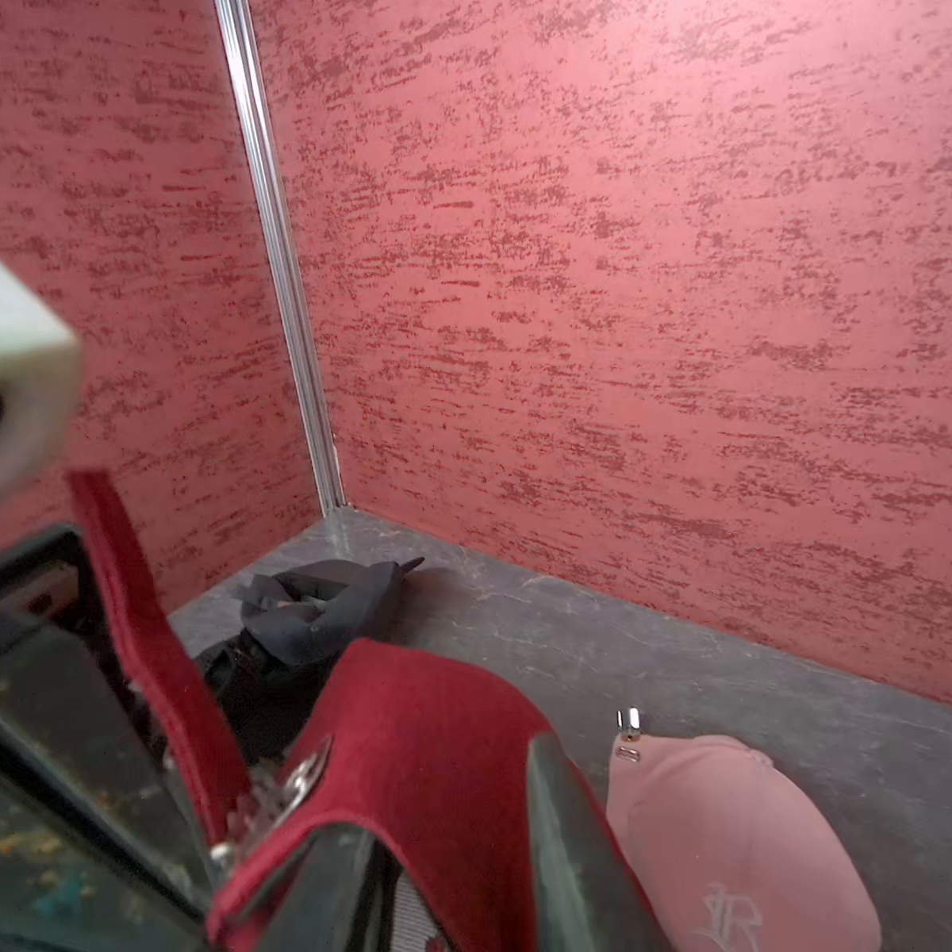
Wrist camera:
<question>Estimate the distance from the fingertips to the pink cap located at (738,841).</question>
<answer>About 40.5 cm</answer>
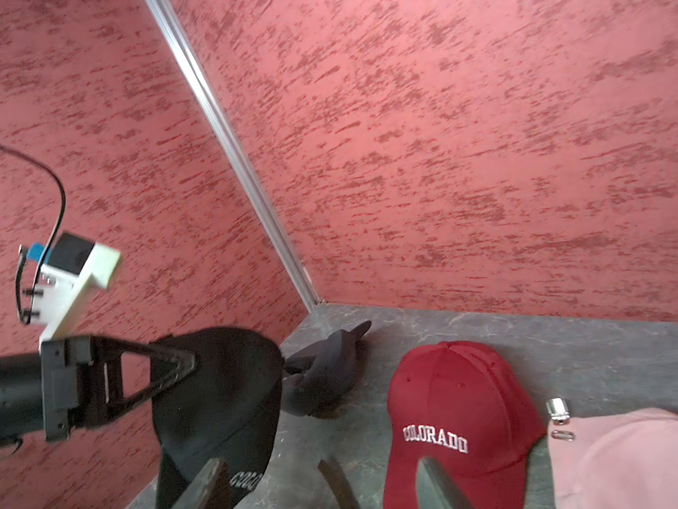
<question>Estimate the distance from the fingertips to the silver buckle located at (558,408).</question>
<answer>About 44.8 cm</answer>
